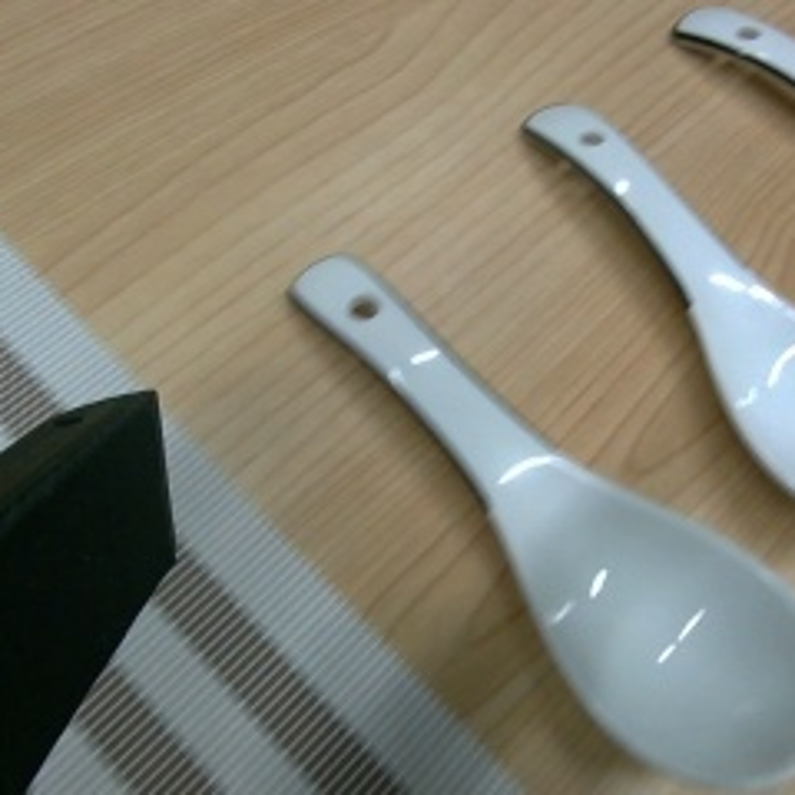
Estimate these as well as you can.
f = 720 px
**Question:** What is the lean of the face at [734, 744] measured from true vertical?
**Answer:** 58°

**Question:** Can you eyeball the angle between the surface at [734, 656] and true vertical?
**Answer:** 72°

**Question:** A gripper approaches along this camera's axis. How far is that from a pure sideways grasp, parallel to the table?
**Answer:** 68°

